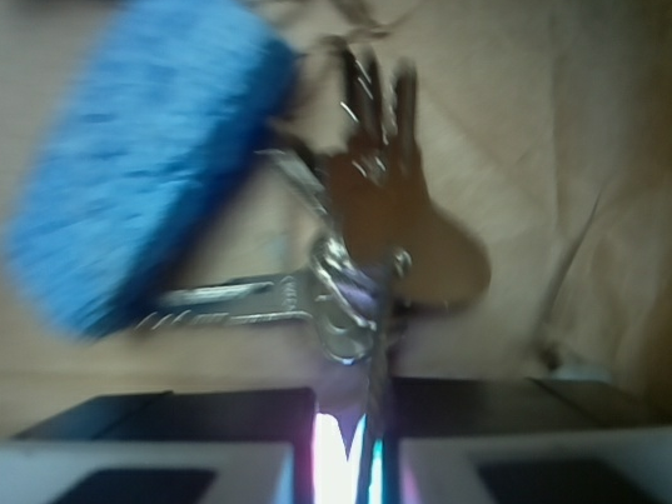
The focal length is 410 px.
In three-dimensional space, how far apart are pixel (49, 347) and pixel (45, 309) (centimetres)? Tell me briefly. Just about 2.4 cm.
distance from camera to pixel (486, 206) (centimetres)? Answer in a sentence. That's 9.9 cm.
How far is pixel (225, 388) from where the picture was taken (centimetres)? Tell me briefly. Roughly 9.6 cm from the viewpoint.
